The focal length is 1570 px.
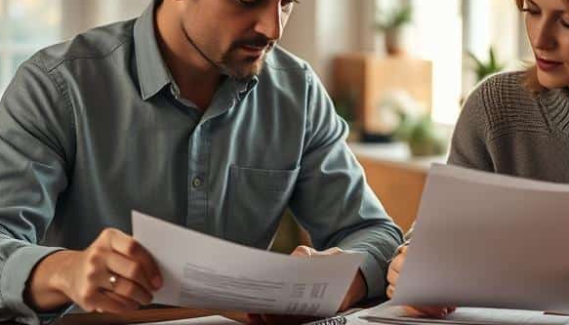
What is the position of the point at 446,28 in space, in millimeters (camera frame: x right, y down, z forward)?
(607, -501, 5857)

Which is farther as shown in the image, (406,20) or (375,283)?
(406,20)

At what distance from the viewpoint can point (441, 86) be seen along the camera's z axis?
592 cm

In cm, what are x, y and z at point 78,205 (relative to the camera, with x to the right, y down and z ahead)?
(-30, 6, 230)

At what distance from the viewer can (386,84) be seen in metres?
5.81

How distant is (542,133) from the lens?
2.48m

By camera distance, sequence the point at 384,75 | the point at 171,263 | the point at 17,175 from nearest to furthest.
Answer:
the point at 171,263 → the point at 17,175 → the point at 384,75

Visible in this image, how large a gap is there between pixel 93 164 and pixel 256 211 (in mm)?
281

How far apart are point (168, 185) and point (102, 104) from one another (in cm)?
16

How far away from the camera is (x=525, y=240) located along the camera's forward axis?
1.83 metres

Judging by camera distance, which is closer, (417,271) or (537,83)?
(417,271)

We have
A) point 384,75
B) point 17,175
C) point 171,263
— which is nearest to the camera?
point 171,263

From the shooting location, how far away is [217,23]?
2256 mm

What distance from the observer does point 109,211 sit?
2312 mm

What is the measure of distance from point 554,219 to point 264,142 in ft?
2.32

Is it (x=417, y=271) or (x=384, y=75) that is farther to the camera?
(x=384, y=75)

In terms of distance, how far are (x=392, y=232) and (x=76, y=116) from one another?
0.52 m

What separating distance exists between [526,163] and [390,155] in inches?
116

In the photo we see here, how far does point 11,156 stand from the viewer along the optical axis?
219 centimetres

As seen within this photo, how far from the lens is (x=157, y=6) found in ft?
7.77

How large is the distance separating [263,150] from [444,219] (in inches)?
26.3

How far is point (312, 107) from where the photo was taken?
249 cm

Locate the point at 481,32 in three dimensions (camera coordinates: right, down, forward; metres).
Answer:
(0.71, -0.47, 5.64)
